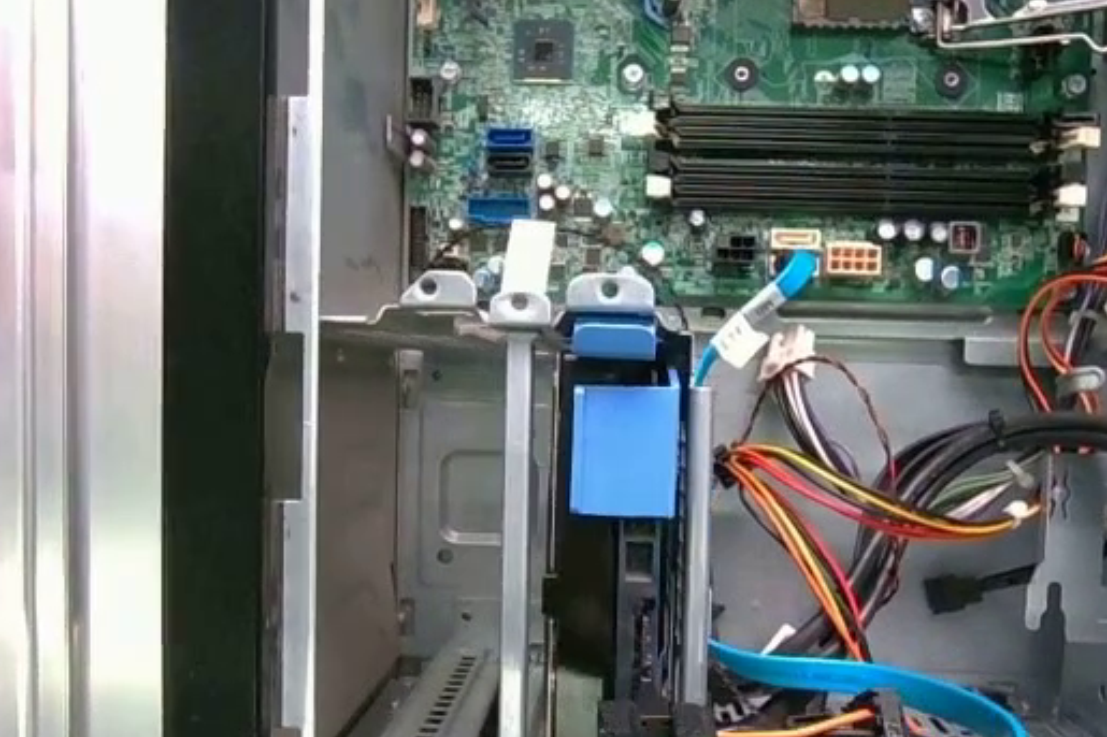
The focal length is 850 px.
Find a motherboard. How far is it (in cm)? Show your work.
Position in the image: (712, 80)
Opposite edges: (410, 90), (1087, 100)
Size in pixels = sqrt((1087 - 410)**2 + (100 - 90)**2) = 677 px
True size ~ 24.6 cm
Depth = focal length * true size / size in pixels = 850 * 24.6 / 677 = 30.9 cm
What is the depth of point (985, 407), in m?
0.324
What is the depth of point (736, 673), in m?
0.232
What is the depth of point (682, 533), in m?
0.183
